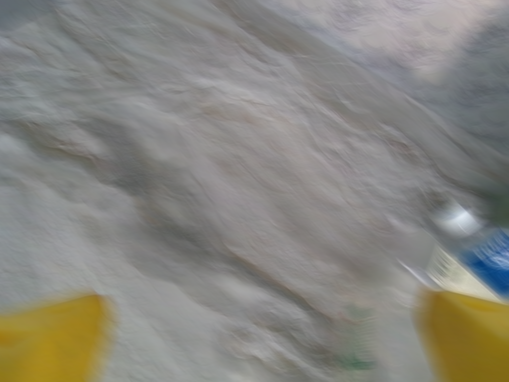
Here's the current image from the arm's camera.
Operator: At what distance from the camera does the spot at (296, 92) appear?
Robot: Estimated at 15.0 in.
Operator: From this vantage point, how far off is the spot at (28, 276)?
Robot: The depth is 7.7 in.
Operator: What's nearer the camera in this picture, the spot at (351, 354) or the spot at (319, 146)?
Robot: That would be the spot at (351, 354).
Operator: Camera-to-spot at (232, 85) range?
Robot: About 13.7 in.
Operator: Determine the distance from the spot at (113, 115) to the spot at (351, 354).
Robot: They're about 10.7 in apart.
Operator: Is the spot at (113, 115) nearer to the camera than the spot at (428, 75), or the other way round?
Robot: The spot at (113, 115), by the look of it.
